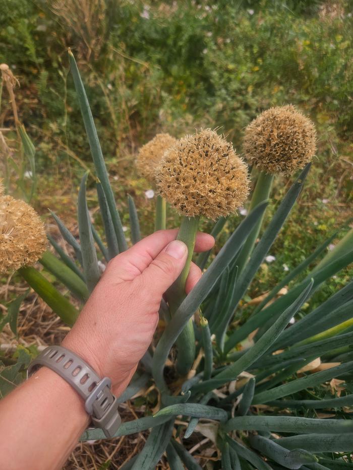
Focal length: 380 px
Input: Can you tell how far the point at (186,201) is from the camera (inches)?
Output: 9.8 in.
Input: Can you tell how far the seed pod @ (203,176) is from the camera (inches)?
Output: 9.7 in.
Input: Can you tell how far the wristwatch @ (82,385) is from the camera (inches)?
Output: 10.0 in.
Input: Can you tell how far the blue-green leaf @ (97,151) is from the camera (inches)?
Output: 11.3 in.
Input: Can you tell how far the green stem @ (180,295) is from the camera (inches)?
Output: 12.0 in.
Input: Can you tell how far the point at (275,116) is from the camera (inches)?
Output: 12.3 in.
